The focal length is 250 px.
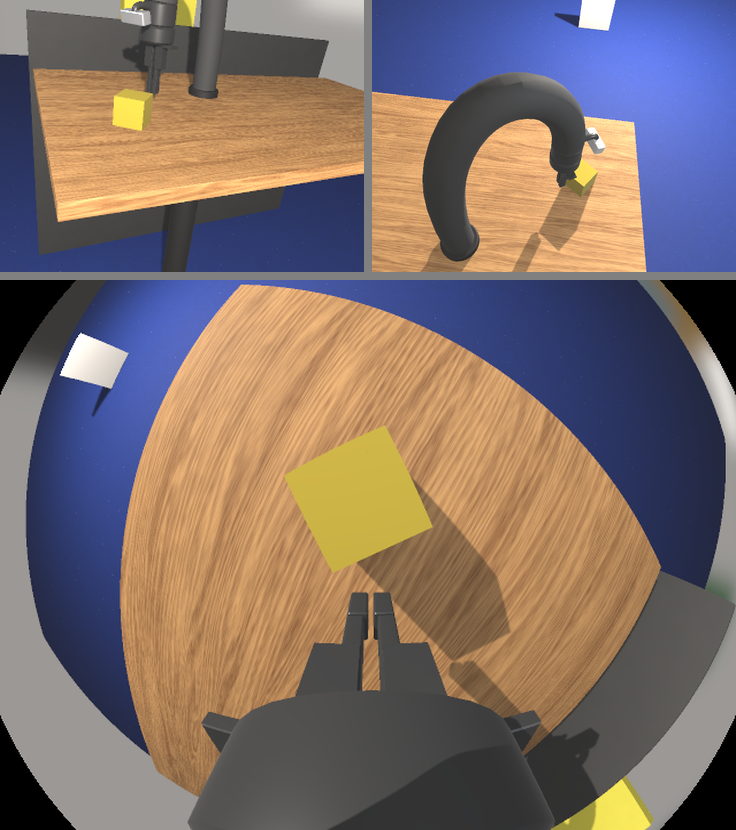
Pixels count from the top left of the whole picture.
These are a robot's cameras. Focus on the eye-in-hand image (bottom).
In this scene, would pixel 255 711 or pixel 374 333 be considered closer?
pixel 255 711

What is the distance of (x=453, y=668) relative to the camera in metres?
0.233

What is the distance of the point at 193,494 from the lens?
19.5cm

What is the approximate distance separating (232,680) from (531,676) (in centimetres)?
36.7

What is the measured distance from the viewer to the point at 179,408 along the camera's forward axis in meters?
0.173

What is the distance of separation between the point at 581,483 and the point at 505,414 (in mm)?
111

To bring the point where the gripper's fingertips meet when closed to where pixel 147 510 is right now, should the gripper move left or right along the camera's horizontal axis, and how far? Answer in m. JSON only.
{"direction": "left", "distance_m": 0.246}

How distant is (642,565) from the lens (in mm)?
203

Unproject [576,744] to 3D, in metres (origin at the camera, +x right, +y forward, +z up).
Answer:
(0.369, 0.235, -0.336)

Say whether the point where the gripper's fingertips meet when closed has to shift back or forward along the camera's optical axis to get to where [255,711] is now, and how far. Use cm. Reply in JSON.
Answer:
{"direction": "back", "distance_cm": 11.8}

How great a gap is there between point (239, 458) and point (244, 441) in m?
0.016

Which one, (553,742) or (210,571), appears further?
(553,742)

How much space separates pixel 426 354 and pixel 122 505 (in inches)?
68.51

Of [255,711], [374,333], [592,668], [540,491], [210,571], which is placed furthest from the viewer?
[592,668]

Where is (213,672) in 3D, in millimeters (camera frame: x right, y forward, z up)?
(-191, 244, -145)

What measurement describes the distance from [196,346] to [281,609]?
0.304 metres

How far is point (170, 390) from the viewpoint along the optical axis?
6.57 inches

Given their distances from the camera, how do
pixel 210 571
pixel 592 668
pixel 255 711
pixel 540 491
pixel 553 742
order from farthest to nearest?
pixel 553 742, pixel 592 668, pixel 210 571, pixel 540 491, pixel 255 711

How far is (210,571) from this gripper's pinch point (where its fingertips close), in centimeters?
16.8

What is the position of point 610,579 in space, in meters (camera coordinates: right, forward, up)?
(0.307, 0.208, -0.031)

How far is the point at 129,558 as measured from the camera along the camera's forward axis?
0.696ft

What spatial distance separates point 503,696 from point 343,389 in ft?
1.223

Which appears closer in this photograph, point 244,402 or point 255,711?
point 255,711

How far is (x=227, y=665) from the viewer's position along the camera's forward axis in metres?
0.239

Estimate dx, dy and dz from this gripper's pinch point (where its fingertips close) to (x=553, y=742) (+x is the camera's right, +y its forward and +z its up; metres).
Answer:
(0.350, 0.130, -0.327)

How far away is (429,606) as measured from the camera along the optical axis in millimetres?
216

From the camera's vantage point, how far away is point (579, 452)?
0.580ft
